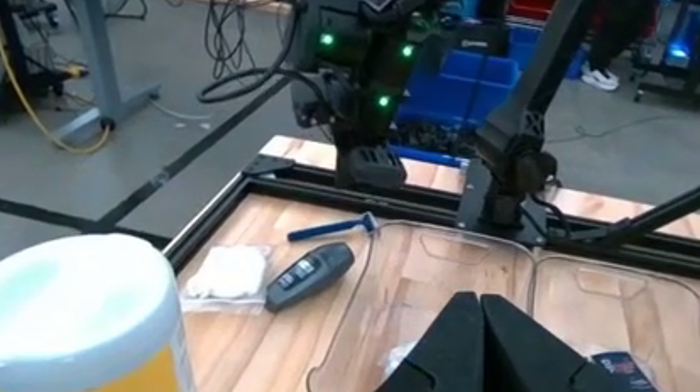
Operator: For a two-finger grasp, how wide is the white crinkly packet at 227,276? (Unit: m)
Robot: Looks like 0.079 meters.
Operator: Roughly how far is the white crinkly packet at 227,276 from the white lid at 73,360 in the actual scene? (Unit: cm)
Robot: About 35.7 centimeters apart.
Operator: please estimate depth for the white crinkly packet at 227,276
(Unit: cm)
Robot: 62.8 centimeters from the camera.
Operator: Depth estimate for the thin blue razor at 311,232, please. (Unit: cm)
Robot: 72.1 centimeters.
